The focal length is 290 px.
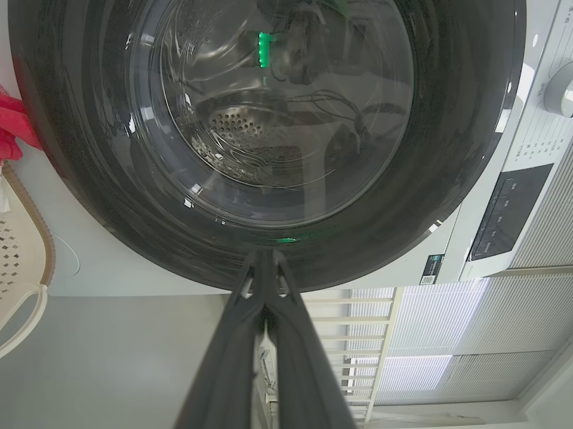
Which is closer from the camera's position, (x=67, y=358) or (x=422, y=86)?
(x=422, y=86)

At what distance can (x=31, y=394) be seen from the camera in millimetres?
499

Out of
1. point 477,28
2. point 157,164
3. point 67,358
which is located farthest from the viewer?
point 67,358

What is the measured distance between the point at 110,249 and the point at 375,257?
1.316ft

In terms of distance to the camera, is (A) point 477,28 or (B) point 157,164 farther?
(B) point 157,164

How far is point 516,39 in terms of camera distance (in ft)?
0.867

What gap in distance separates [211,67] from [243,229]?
218mm

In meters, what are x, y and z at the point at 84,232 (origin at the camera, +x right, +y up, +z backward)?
(-0.312, -0.027, -0.428)

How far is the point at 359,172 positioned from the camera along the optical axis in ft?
1.306

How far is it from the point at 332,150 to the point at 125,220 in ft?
0.957

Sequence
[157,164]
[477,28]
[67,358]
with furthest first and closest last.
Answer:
[67,358] → [157,164] → [477,28]

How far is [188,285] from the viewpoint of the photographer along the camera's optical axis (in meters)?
0.455

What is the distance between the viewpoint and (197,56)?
1.110 ft

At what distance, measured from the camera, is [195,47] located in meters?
0.333

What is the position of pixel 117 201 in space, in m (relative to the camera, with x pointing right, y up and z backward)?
(-0.218, 0.017, -0.364)

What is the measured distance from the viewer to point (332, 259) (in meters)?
0.419

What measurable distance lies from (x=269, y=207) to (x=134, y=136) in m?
0.201

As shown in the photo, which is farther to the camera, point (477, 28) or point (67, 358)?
point (67, 358)

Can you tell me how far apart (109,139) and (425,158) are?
0.377 meters

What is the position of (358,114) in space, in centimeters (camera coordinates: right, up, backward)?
(8.9, 12.4, -36.7)

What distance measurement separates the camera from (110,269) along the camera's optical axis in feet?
1.502

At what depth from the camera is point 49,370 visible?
534mm

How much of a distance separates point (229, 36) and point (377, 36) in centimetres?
16.3
